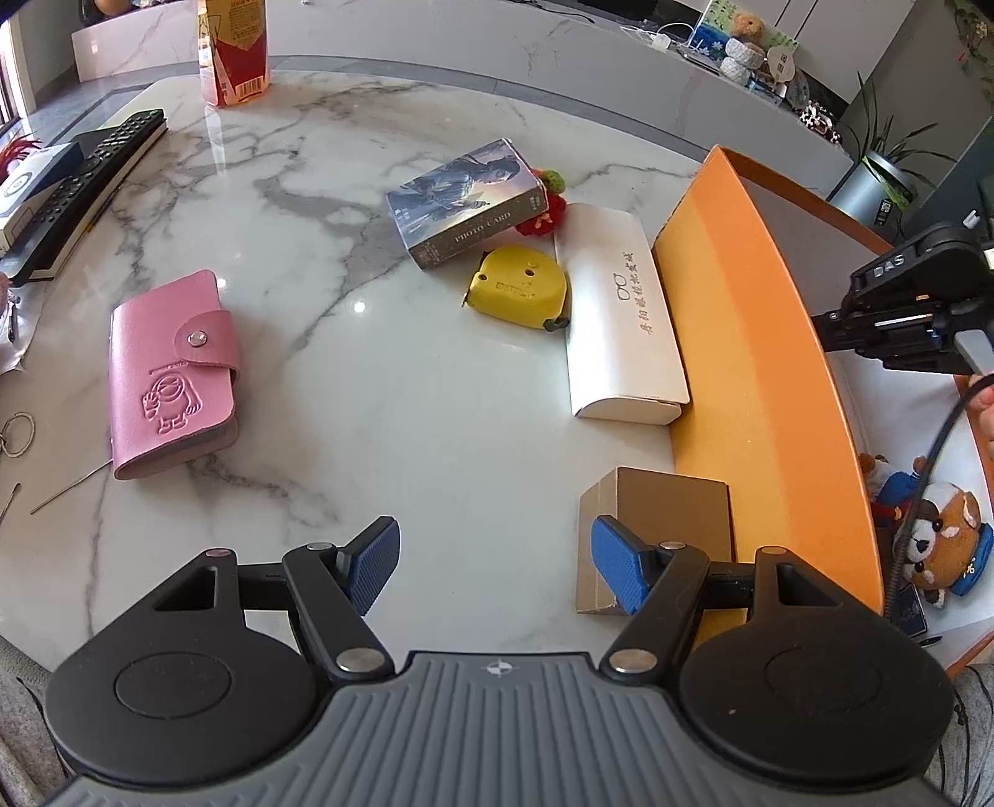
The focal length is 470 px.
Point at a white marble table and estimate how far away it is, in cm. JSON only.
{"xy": [386, 398], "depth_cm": 22.6}
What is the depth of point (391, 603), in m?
0.182
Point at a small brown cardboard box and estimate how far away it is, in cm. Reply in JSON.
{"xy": [659, 522], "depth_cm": 17.9}
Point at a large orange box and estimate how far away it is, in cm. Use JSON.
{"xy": [746, 373], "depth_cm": 19.5}
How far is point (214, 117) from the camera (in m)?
0.315
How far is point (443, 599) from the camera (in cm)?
18.8
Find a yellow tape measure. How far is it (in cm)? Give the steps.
Location: (519, 289)
Opposite edges: (475, 271), (566, 300)
Size in the image = √((566 − 475)² + (300 − 271)²) = 96 px
Physical size ≈ 5.4 cm
Depth = focal length × physical size / size in the image = 470 × 5.4 / 96 = 26.4 cm
